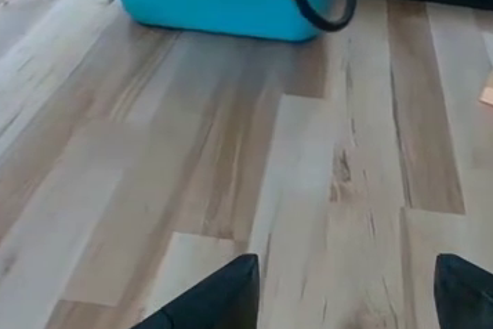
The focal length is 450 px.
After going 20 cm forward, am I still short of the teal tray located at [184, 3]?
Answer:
yep
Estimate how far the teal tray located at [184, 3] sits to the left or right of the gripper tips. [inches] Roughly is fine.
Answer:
left: 5
